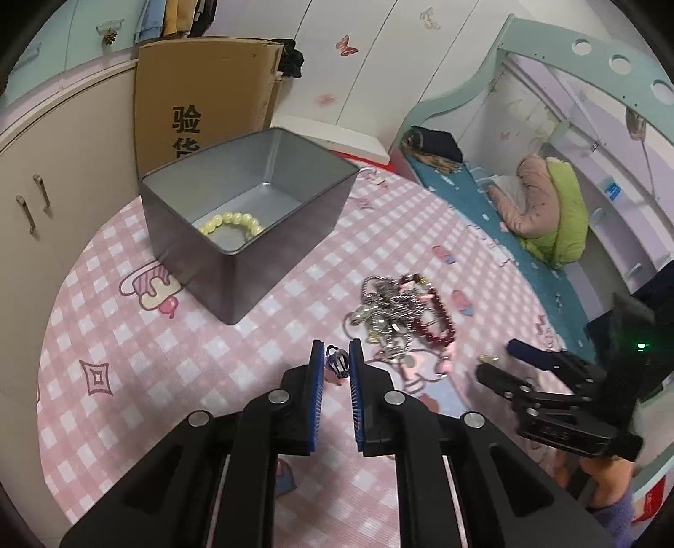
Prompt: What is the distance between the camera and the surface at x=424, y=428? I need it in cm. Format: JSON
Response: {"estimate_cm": 6.4}

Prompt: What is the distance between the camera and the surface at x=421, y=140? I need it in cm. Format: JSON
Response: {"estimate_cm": 121.4}

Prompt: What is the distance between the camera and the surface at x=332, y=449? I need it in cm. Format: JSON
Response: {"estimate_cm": 13.1}

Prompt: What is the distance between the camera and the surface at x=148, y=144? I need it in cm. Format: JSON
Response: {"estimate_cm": 62.6}

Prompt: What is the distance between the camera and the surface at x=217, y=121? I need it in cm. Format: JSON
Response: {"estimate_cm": 63.8}

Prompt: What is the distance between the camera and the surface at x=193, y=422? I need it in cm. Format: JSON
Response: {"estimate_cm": 6.2}

